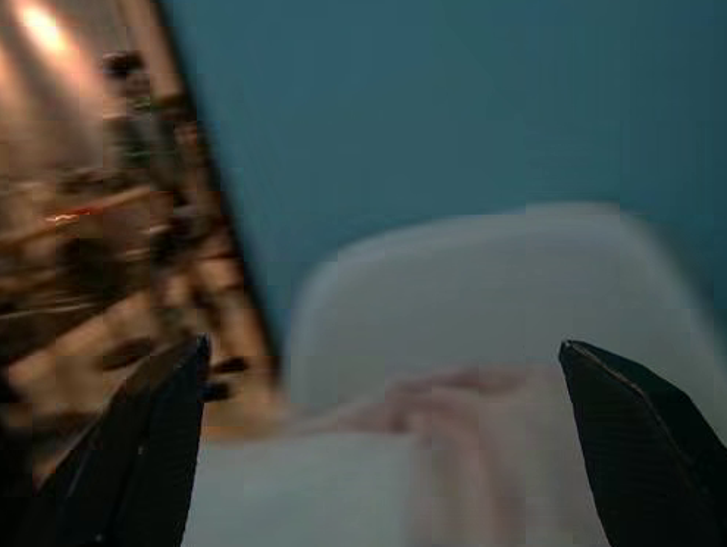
(1) So how far is pixel <655, 505> from pixel <601, 219>?
A. 37 centimeters
B. 14 centimeters
C. 9 centimeters
D. 23 centimeters
Solution: A
(2) So how far is pixel <372, 410> from pixel <411, 15>?
A. 29 centimeters
B. 71 centimeters
C. 45 centimeters
Solution: A
(3) So how far is pixel <611, 233> from pixel <605, 215>?
A. 2 centimeters
B. 4 centimeters
Solution: A
(4) Depth of pixel <605, 215> from the viewer?
A. 20 centimeters
B. 89 centimeters
C. 10 centimeters
D. 43 centimeters
Solution: D
